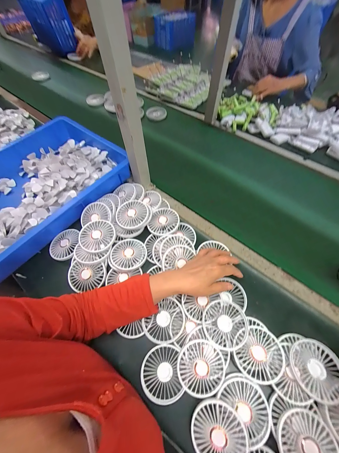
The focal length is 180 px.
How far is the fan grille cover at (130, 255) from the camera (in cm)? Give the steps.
Opposite edges: (109, 255), (147, 255)
Actual size: about 9.3 cm
Size in pixels = 147 - 109 = 38 px
Depth = focal length * actual size / size in pixels = 180 * 9.3 / 38 = 44.1 cm
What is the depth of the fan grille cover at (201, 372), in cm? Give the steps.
Opposite edges: (201, 339), (201, 398)
Actual size: about 11.1 cm
Size in pixels = 398 - 339 = 59 px
Depth = focal length * actual size / size in pixels = 180 * 11.1 / 59 = 33.9 cm
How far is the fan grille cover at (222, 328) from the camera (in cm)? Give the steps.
Opposite edges: (228, 301), (228, 351)
Actual size: about 10.1 cm
Size in pixels = 351 - 301 = 50 px
Depth = focal length * actual size / size in pixels = 180 * 10.1 / 50 = 36.4 cm
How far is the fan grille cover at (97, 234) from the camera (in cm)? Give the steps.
Opposite edges: (78, 236), (116, 236)
Actual size: about 9.3 cm
Size in pixels = 116 - 78 = 38 px
Depth = focal length * actual size / size in pixels = 180 * 9.3 / 38 = 44.1 cm
